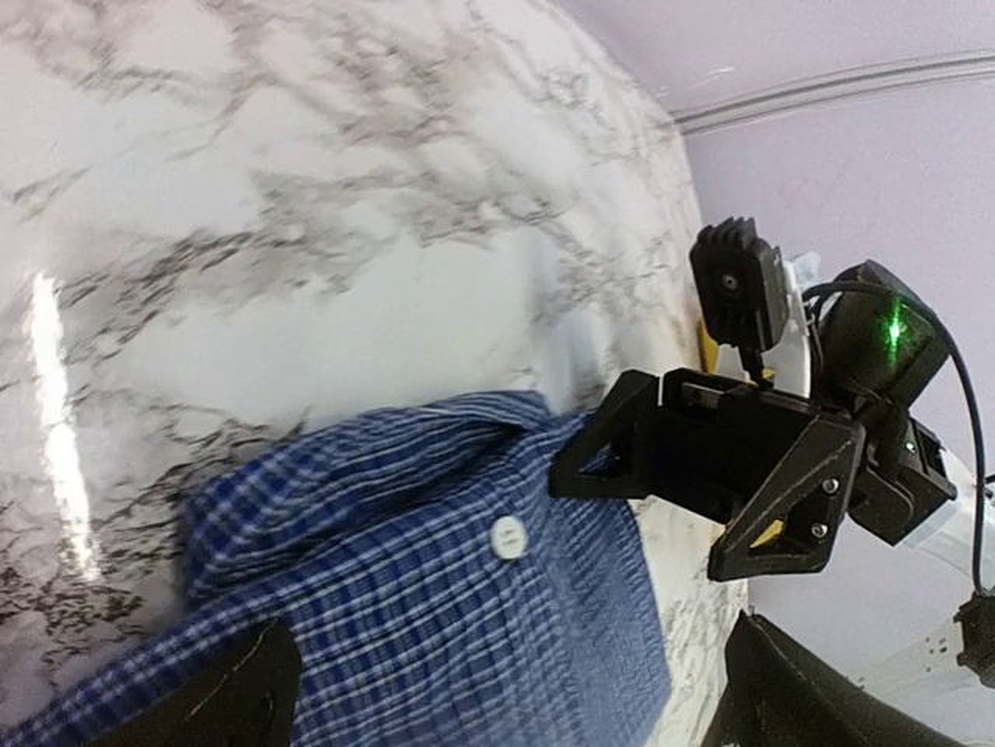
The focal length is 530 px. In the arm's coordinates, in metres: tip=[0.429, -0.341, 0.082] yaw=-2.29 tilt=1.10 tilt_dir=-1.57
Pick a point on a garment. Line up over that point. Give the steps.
Garment: pixel (350, 536)
Going straight down, the gripper lands at: (371, 623)
Offset right in the image ≈ 0.001 m
Offset up in the image ≈ 0.022 m
Image right, in the arm's axes = (cos(yaw), sin(yaw)) = (cos(-2.29), sin(-2.29)) = (-0.659, -0.752)
Image up, in the arm's axes = (-sin(yaw), cos(yaw)) = (0.752, -0.659)
Move = offset right × image right + offset up × image up = 0.001 × (-0.659, -0.752) + 0.022 × (0.752, -0.659) = (0.016, -0.015) m
New position = tip + move = (0.429, -0.341) + (0.016, -0.015) = (0.445, -0.356) m
Length of the move = √(0.016² + (-0.015)²) = 0.022 m
Already lined up (within 0.02 m)? 0.022 ≥ 0.02, so no
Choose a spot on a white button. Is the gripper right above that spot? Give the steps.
White button: pixel (509, 537)
Going straight down, the gripper lands at: (371, 623)
Offset right in the image ≈ 0.059 m
Offset up in the image ≈ 0.018 m
Image right, in the arm's axes = (cos(yaw), sin(yaw)) = (cos(-2.29), sin(-2.29)) = (-0.659, -0.752)
Image up, in the arm's axes = (-sin(yaw), cos(yaw)) = (0.752, -0.659)
Move = offset right × image right + offset up × image up = 0.059 × (-0.659, -0.752) + 0.018 × (0.752, -0.659) = (-0.025, -0.056) m
New position = tip + move = (0.429, -0.341) + (-0.025, -0.056) = (0.404, -0.397) m
Length of the move = √((-0.025)² + (-0.056)²) = 0.061 m
Lined up (within 0.02 m)? 0.061 ≥ 0.02, so no
